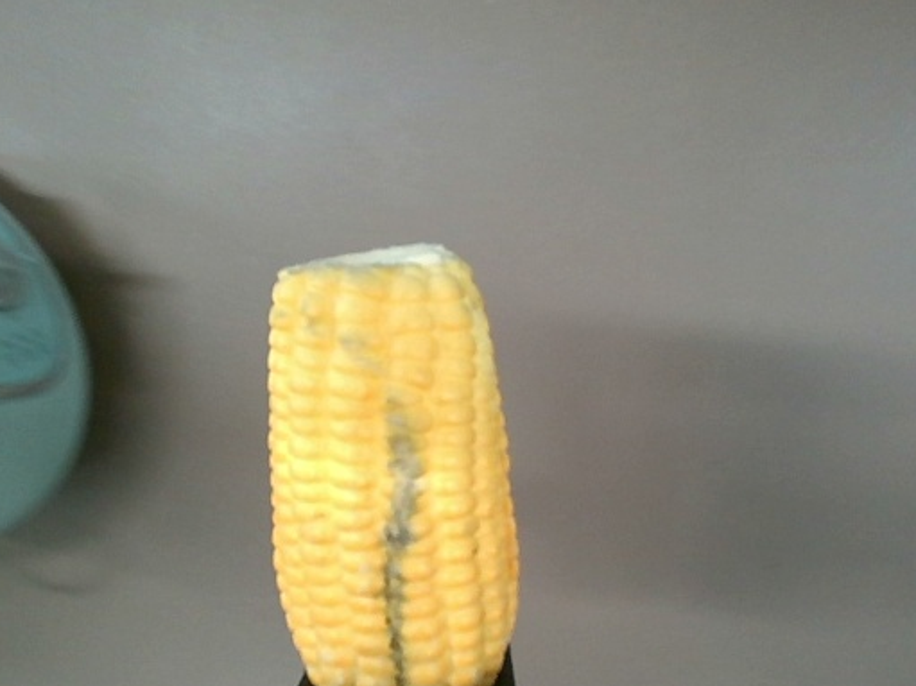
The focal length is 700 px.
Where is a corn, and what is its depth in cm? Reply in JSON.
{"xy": [393, 514], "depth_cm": 11.4}
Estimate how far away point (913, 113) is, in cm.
35.7
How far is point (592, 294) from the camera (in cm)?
39.9
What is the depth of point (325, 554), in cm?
11.5
